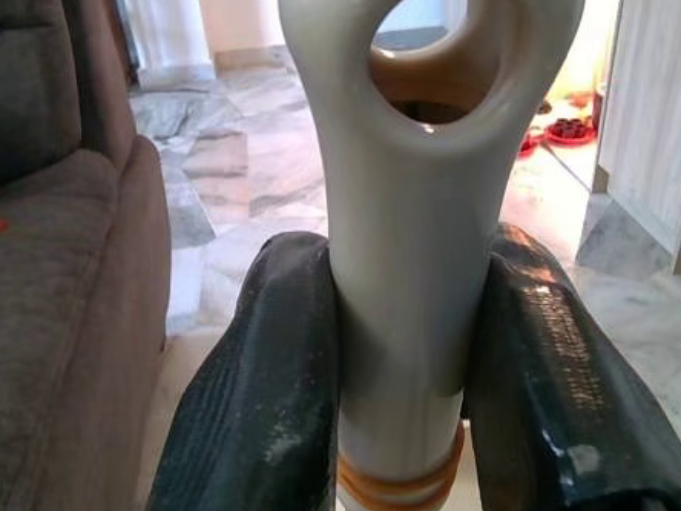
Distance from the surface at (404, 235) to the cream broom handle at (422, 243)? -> About 2 mm.
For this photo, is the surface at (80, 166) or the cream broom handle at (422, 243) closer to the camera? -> The cream broom handle at (422, 243).
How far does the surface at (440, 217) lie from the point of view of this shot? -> About 68 mm.
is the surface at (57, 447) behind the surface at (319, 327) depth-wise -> Yes.
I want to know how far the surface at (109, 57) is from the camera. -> About 1016 mm.
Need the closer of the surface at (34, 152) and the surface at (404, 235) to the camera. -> The surface at (404, 235).
